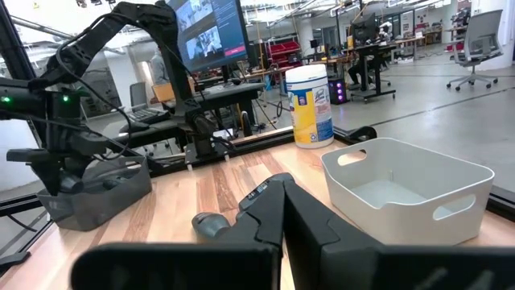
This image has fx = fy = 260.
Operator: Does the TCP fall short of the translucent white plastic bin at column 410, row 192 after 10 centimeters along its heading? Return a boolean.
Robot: true
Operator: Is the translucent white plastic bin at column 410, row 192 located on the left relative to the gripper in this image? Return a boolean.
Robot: false
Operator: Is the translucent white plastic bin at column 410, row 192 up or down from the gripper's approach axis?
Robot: down
